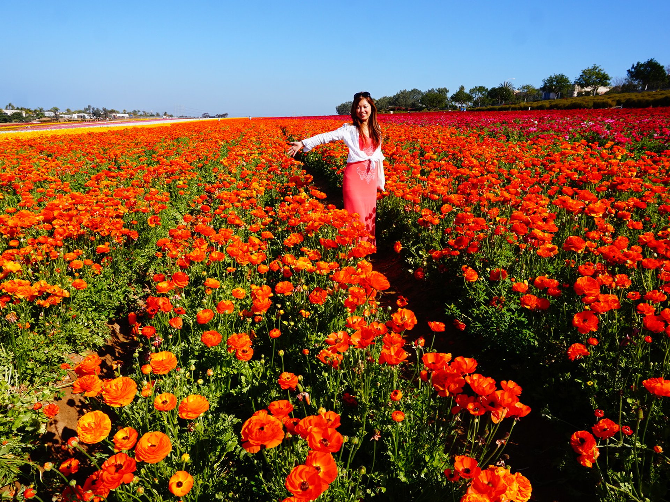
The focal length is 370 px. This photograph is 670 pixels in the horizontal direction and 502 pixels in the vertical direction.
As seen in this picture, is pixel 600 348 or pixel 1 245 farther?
pixel 1 245

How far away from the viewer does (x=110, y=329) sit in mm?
3391

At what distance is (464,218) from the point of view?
364 cm

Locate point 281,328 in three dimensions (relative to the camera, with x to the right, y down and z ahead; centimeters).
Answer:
(-48, 69, 327)

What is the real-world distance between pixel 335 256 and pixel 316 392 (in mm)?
1774

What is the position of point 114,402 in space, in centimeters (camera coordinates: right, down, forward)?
(-96, 66, 160)

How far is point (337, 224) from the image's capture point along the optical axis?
3.48 metres

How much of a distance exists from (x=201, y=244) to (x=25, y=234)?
2212mm

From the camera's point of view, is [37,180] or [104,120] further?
[104,120]

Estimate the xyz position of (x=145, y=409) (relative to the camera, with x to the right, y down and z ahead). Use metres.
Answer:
(-1.14, 0.95, 2.19)

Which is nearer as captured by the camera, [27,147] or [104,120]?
[27,147]

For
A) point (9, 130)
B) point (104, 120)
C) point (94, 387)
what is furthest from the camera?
point (104, 120)

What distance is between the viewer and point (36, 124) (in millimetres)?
39250

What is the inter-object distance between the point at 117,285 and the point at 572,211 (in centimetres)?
495

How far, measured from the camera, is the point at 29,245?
3.49m

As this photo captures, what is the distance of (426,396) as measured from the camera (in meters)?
2.30

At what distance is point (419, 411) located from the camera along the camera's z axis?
2.26 metres

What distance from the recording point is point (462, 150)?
26.7 feet

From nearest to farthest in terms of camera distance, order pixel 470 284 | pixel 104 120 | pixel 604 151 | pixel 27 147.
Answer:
pixel 470 284
pixel 604 151
pixel 27 147
pixel 104 120

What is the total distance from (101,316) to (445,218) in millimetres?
4182

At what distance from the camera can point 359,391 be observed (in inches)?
90.0

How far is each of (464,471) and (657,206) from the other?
5.21 meters

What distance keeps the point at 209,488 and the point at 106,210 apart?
11.0 feet
